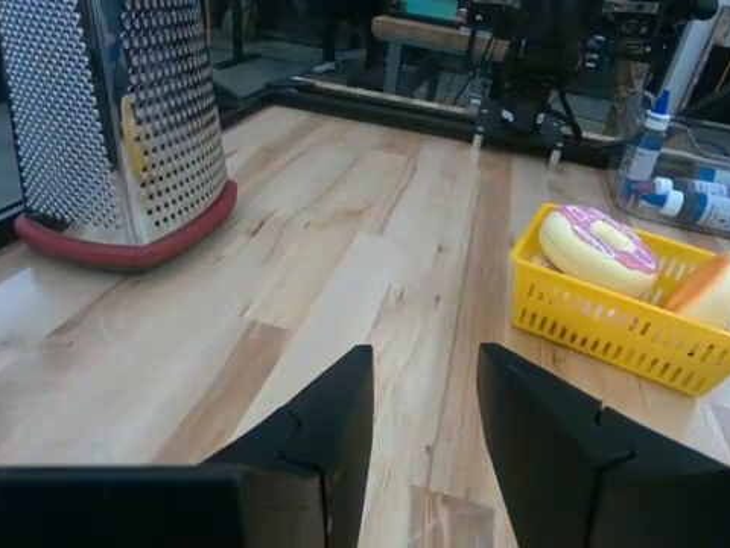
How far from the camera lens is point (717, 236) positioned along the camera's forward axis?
51.9 cm

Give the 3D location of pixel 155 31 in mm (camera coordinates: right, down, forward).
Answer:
(-127, -147, 304)

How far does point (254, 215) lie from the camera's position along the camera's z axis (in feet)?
1.456

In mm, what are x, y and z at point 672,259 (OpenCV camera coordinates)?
(225, -11, 348)

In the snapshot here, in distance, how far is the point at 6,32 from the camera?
0.281 m

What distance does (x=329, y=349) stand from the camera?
0.308 m

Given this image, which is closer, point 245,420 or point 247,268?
point 245,420

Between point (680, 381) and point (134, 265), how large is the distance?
1.183 feet

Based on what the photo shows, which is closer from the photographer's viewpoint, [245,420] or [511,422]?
[511,422]

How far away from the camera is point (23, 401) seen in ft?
0.828

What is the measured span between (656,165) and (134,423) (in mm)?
553

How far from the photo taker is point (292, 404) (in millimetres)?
75

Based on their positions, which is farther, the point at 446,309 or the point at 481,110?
the point at 481,110

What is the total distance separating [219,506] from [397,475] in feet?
0.719

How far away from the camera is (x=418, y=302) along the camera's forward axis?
1.178 ft

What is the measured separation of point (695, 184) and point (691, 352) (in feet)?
1.058

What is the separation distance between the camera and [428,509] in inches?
8.80

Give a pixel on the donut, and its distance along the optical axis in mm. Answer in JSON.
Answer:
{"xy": [596, 248], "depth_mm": 312}
